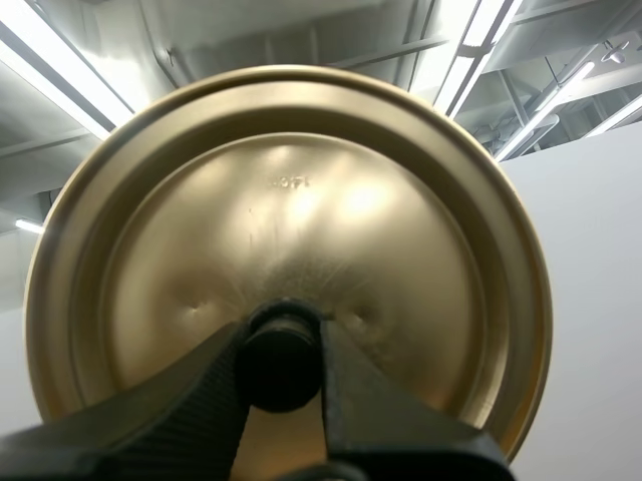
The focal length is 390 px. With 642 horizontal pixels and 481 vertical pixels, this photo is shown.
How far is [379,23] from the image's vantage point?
6.622ft

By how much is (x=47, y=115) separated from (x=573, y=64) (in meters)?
4.12

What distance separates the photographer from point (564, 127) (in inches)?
184.09

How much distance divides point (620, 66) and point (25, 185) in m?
4.80

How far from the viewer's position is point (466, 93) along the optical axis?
8.637 feet

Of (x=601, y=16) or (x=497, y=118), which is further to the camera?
(x=497, y=118)

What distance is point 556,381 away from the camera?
1.355 ft

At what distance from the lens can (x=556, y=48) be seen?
279.7 cm

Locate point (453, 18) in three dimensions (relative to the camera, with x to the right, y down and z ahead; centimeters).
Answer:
(69.6, -122.8, 214.3)

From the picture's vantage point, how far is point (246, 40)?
6.235 ft

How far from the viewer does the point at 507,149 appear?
452.2 cm

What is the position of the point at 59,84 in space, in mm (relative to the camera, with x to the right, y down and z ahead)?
(-1087, -629, 1562)

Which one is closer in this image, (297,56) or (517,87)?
(297,56)

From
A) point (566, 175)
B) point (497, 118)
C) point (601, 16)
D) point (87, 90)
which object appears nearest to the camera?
point (566, 175)

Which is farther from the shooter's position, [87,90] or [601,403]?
[87,90]

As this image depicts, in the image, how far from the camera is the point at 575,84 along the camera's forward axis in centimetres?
364.7

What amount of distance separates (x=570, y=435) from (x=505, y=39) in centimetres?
278.0

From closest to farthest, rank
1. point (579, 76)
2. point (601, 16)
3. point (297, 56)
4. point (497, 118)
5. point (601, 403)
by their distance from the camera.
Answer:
point (601, 403) < point (297, 56) < point (601, 16) < point (579, 76) < point (497, 118)

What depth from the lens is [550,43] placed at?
2.71 meters

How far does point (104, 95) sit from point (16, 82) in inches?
15.86

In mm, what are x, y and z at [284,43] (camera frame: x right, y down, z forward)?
(-222, -995, 1966)

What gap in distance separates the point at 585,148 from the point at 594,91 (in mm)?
4214

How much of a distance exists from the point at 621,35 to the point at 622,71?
776 millimetres
